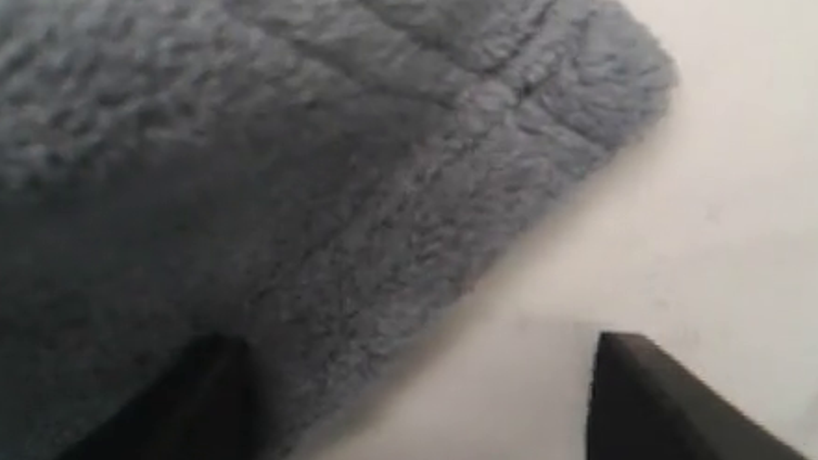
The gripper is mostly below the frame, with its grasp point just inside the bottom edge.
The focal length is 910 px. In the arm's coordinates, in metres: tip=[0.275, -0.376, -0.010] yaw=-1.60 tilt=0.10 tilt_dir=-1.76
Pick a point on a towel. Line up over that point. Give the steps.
Towel: pixel (102, 73)
Spot straight below the gripper: (422, 414)
Gap right in the image ≈ -0.034 m
Gap up in the image ≈ 0.051 m
Image right, in the arm's axes = (cos(yaw), sin(yaw)) = (cos(-1.60), sin(-1.60)) = (-0.029, -1.000)
Image up, in the arm's axes = (-sin(yaw), cos(yaw)) = (1.000, -0.029)
Move = gap right × image right + gap up × image up = -0.034 × (-0.029, -1.000) + 0.051 × (1.000, -0.029) = (0.052, 0.033) m
Target = tip + move = (0.275, -0.376) + (0.052, 0.033) = (0.327, -0.343) m
Distance to move = √(0.052² + 0.033²) = 0.062 m
Lined up before the move (within 0.02 m)? 0.062 ≥ 0.02, so no
